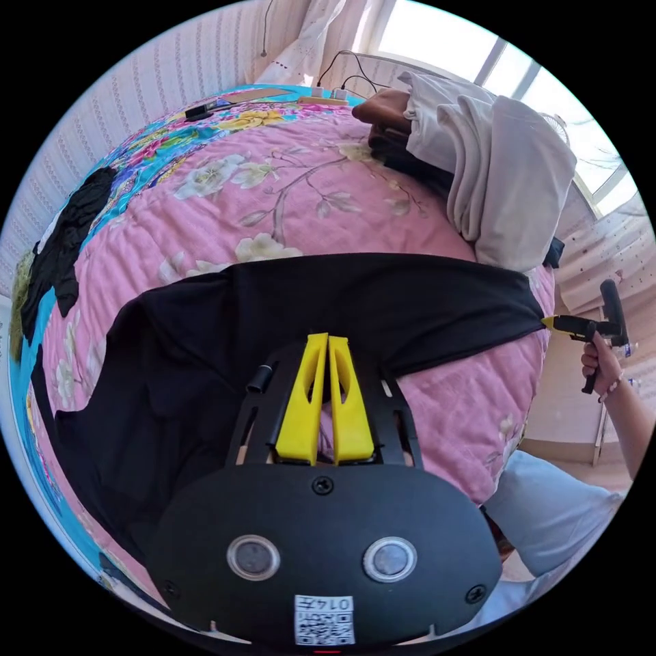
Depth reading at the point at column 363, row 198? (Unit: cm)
31.9 cm

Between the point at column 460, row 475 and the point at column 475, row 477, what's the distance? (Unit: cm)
4.6 cm

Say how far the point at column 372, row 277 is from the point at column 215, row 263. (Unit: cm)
23.8 cm

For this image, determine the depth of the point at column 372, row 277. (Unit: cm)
27.0 cm

